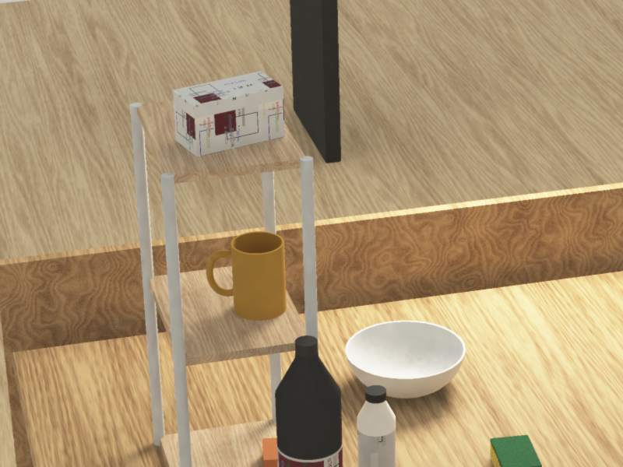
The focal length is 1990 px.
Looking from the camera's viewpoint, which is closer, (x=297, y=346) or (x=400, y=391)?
(x=297, y=346)

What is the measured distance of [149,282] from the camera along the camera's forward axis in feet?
9.398

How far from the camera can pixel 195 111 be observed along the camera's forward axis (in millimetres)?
2556

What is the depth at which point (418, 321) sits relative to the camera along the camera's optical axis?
10.433ft

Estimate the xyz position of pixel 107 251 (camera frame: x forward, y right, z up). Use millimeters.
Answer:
(3271, -336, -30)

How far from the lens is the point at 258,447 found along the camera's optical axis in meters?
2.949

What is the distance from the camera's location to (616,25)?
6801mm

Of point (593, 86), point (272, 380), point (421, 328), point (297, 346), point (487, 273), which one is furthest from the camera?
point (593, 86)

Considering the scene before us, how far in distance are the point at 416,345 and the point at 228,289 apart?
515 millimetres

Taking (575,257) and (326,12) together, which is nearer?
(575,257)

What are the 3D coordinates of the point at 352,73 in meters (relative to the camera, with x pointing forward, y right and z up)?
(6.456, 0.132, 0.519)

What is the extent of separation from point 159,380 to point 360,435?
31.8 cm

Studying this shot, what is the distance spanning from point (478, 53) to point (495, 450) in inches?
150.67

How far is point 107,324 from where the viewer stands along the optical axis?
3326 mm

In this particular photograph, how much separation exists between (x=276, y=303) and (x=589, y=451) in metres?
0.547

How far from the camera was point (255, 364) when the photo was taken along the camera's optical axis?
10.496 ft

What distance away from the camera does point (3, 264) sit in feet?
10.628
